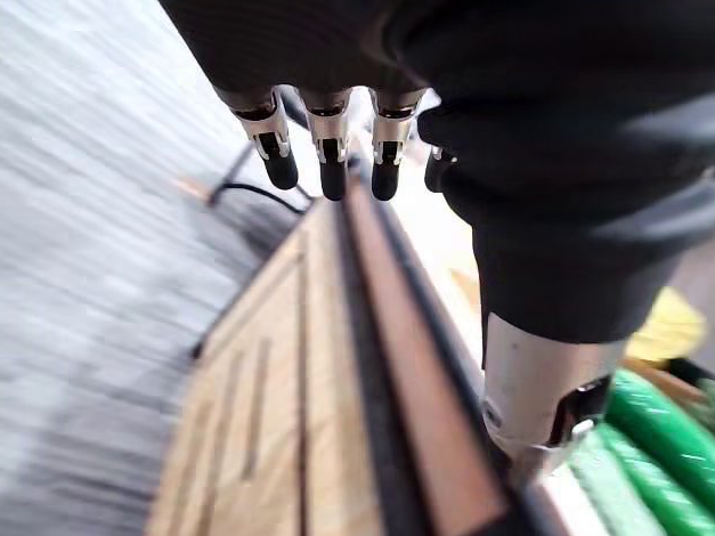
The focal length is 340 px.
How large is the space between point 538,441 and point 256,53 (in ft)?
0.366

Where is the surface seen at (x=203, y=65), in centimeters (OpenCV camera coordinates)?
(-3.8, -5.0, 8.8)

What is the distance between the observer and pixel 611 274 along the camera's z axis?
0.054 m

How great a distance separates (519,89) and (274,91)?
4.02 inches

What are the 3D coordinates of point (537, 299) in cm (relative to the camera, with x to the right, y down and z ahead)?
(3.3, 0.6, 6.2)

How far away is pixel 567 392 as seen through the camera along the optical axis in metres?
0.070

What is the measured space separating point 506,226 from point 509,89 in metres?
0.021

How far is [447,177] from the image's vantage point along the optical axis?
0.071 m

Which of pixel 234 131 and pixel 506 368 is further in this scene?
pixel 234 131

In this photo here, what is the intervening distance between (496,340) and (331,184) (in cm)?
14.1

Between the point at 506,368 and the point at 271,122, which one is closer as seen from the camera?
the point at 506,368

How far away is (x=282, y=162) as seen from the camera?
0.166 metres

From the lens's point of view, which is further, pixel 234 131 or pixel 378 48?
pixel 234 131

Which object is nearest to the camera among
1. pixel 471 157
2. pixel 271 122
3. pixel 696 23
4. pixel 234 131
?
pixel 696 23

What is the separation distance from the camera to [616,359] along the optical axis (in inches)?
2.59

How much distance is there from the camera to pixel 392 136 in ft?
0.496

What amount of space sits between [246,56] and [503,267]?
7.3 centimetres

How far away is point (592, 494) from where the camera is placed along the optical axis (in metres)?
0.175

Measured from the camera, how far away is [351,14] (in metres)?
0.062

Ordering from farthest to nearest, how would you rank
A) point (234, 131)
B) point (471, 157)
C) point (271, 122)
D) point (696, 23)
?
1. point (234, 131)
2. point (271, 122)
3. point (471, 157)
4. point (696, 23)

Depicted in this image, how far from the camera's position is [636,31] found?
0.124 feet

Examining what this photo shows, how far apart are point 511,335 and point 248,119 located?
124mm

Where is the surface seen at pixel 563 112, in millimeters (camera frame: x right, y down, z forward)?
(28, -21, 46)
